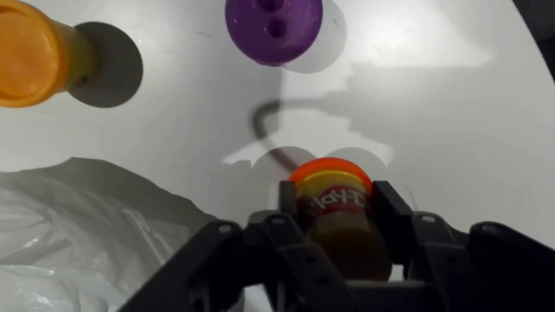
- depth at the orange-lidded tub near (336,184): 16.5 centimetres
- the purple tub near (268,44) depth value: 16.4 centimetres
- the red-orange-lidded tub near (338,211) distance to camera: 14.5 centimetres
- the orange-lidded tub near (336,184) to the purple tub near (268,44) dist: 7.2 centimetres
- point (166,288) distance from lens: 9.0 centimetres
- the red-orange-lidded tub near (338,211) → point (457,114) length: 13.6 centimetres
